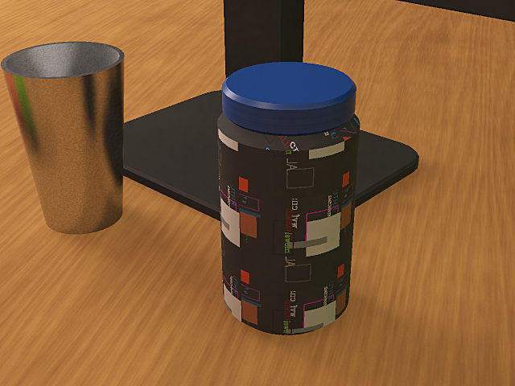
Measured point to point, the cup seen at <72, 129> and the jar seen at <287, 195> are 158 mm apart.
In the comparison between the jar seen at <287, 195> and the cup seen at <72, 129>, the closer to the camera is the jar.
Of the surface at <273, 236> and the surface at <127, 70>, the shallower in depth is the surface at <273, 236>.
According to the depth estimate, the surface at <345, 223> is 358 mm from the camera.
